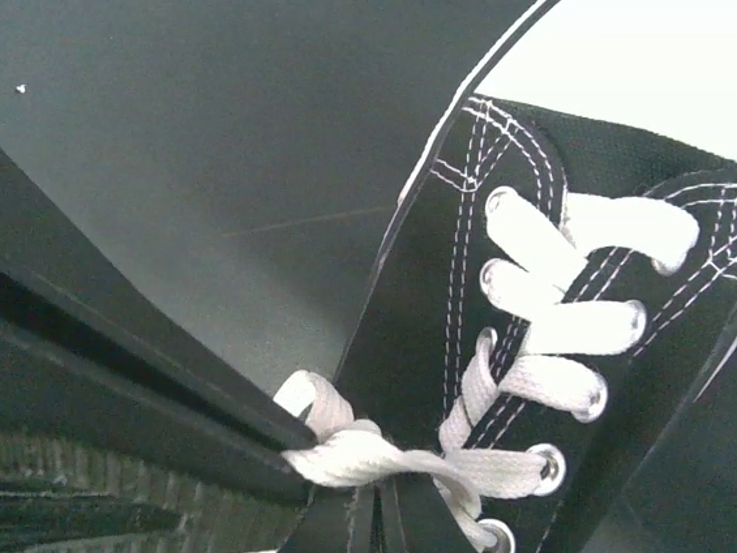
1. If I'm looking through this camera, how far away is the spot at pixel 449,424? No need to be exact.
0.11 meters
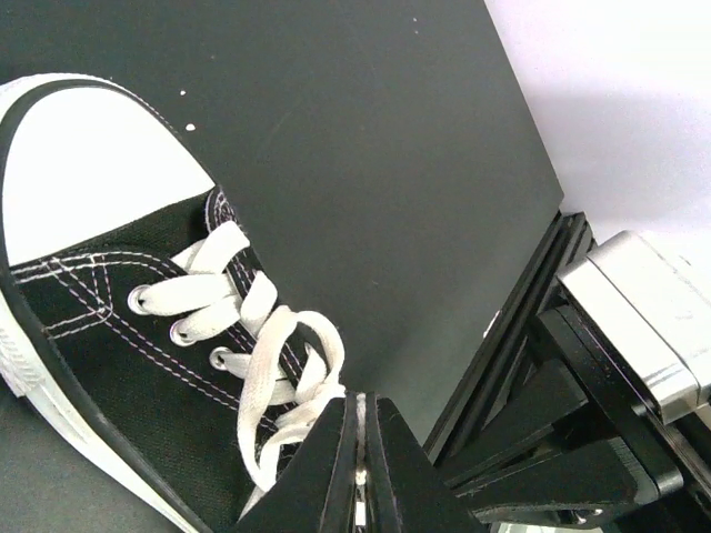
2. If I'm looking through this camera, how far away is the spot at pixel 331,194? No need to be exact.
0.27 meters
